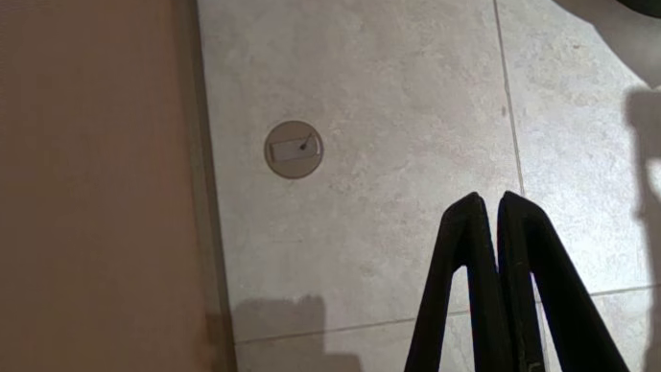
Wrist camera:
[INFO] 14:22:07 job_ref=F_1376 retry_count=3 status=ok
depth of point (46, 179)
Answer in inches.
Approximately 15 inches.

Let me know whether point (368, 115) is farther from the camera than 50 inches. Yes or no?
no

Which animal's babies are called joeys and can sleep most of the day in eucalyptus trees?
The koala

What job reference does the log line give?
The job reference is F_1376.

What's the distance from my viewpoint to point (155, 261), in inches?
I'd say 20 inches.

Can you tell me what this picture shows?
A black two-fingered gripper is over a pale tiled floor with a round tan disc on it, beside a plain brown surface.

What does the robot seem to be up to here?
Unclear, perhaps inspecting the floor

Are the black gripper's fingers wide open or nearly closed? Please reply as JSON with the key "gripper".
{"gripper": "nearly closed"}

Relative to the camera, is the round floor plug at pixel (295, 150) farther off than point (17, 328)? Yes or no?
yes

